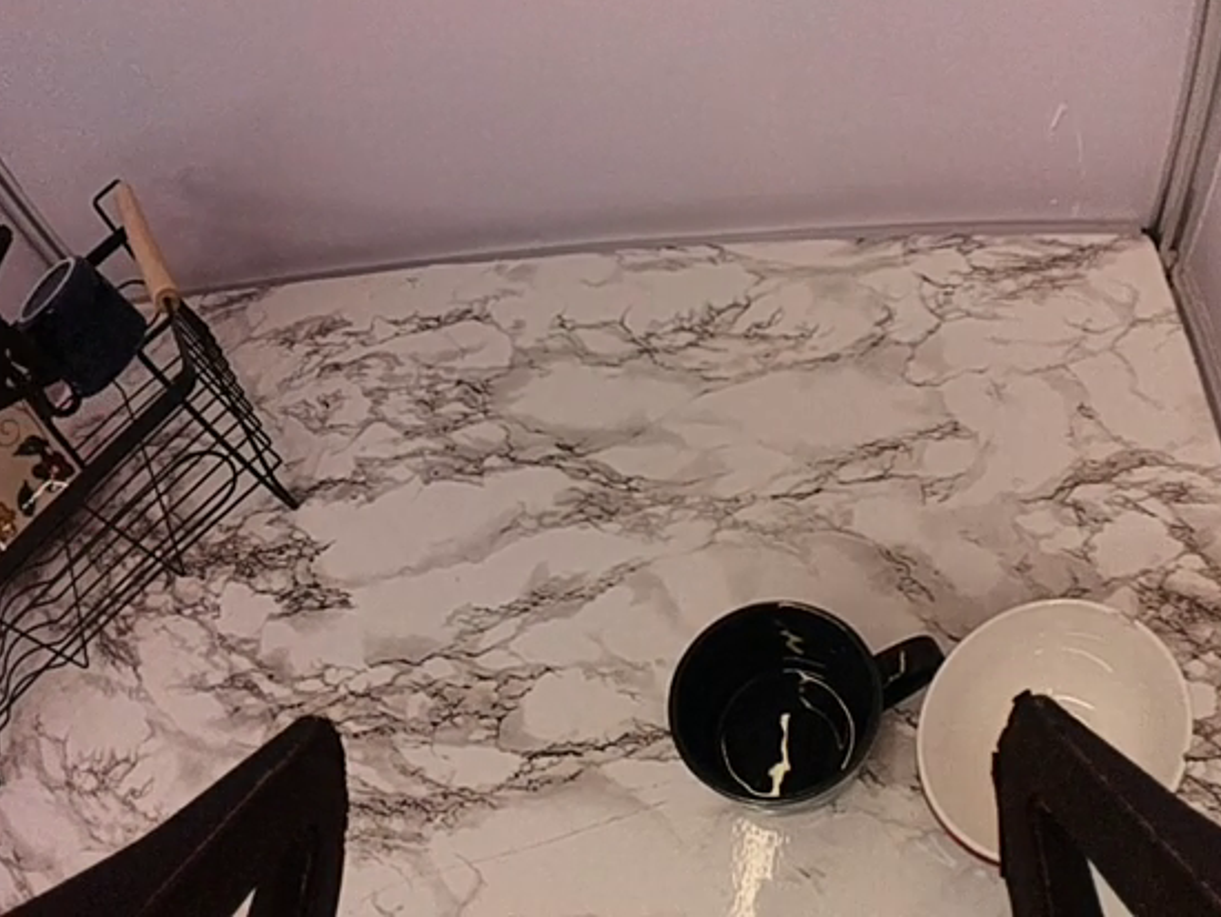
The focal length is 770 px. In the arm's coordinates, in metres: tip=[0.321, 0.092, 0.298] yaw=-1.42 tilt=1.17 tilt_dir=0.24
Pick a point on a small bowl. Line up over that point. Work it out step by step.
Small bowl: at (1080, 651)
Where the gripper would land: (784, 874)
Gap right in the picture ≈ 0.143 m
Gap up in the picture ≈ 0.073 m
Picture right, in the arm's axes = (cos(yaw), sin(yaw)) = (cos(-1.42), sin(-1.42)) = (0.150, -0.989)
Picture up, in the arm's axes = (-sin(yaw), cos(yaw)) = (0.989, 0.150)
Move = gap right × picture right + gap up × picture up = 0.143 × (0.150, -0.989) + 0.073 × (0.989, 0.150) = (0.094, -0.130) m
Target = tip + move = (0.321, 0.092) + (0.094, -0.130) = (0.415, -0.038) m
Length of the move = √(0.094² + (-0.130)²) = 0.160 m
Already lined up (within 0.02 m)? 0.160 ≥ 0.02, so no
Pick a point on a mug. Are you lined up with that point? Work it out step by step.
Mug: at (778, 696)
Where the gripper would land: (784, 874)
Gap right in the picture ≈ 0.003 m
Gap up in the picture ≈ 0.093 m
Picture right, in the arm's axes = (cos(yaw), sin(yaw)) = (cos(-1.42), sin(-1.42)) = (0.150, -0.989)
Picture up, in the arm's axes = (-sin(yaw), cos(yaw)) = (0.989, 0.150)
Move = gap right × picture right + gap up × picture up = 0.003 × (0.150, -0.989) + 0.093 × (0.989, 0.150) = (0.092, 0.011) m
Target = tip + move = (0.321, 0.092) + (0.092, 0.011) = (0.413, 0.103) m
Length of the move = √(0.092² + 0.011²) = 0.093 m
Lined up (within 0.02 m)? 0.093 ≥ 0.02, so no
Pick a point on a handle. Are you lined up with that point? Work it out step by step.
Handle: at (906, 662)
Where the gripper would land: (784, 874)
Gap right in the picture ≈ 0.063 m
Gap up in the picture ≈ 0.081 m
Picture right, in the arm's axes = (cos(yaw), sin(yaw)) = (cos(-1.42), sin(-1.42)) = (0.150, -0.989)
Picture up, in the arm's axes = (-sin(yaw), cos(yaw)) = (0.989, 0.150)
Move = gap right × picture right + gap up × picture up = 0.063 × (0.150, -0.989) + 0.081 × (0.989, 0.150) = (0.090, -0.050) m
Target = tip + move = (0.321, 0.092) + (0.090, -0.050) = (0.411, 0.042) m
Length of the move = √(0.090² + (-0.050)²) = 0.103 m
Lined up (within 0.02 m)? 0.103 ≥ 0.02, so no
